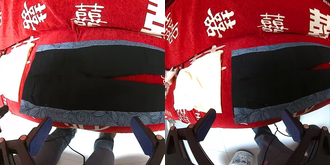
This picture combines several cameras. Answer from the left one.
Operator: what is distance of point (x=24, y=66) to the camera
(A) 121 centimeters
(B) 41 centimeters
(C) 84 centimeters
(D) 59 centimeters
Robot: B
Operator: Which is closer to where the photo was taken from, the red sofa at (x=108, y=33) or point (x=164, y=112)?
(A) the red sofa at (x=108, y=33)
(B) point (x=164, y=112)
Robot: B
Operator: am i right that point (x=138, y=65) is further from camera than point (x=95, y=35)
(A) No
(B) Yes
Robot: A
